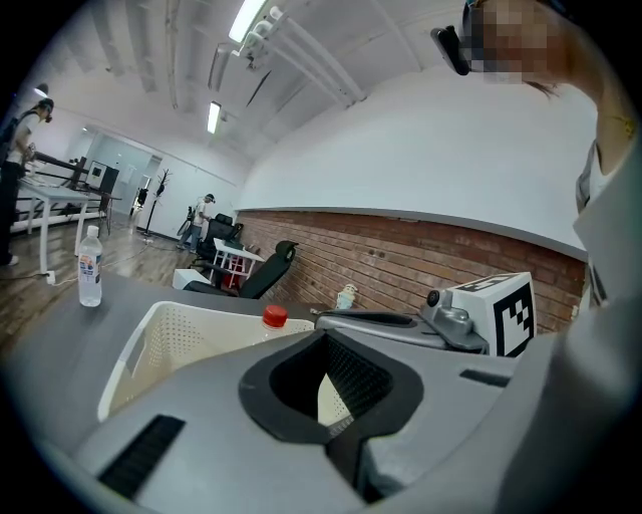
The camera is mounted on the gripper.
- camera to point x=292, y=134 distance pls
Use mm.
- approximately 2391 millimetres
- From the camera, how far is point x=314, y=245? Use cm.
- approximately 129.9 centimetres
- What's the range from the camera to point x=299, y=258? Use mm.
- approximately 1394 millimetres
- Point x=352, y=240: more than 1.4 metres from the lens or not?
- no
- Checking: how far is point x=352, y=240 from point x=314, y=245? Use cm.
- approximately 38.2 centimetres
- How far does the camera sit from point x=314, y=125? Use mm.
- approximately 1792 millimetres
